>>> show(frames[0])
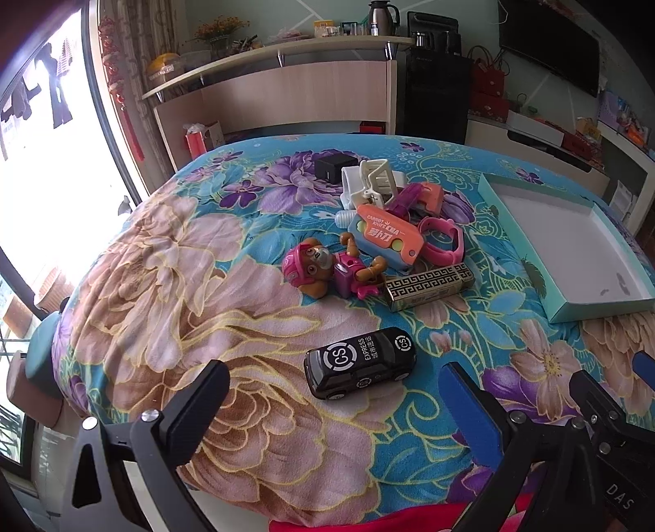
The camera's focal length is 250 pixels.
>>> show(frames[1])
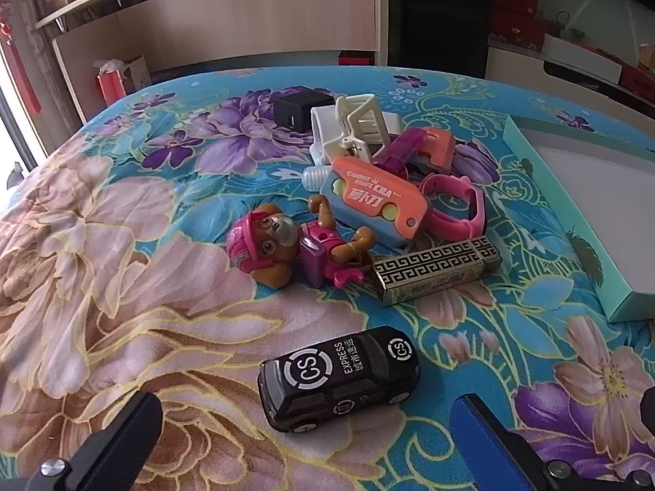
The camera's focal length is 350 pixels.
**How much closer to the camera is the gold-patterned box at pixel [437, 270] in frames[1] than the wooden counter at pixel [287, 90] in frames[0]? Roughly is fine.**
955 millimeters

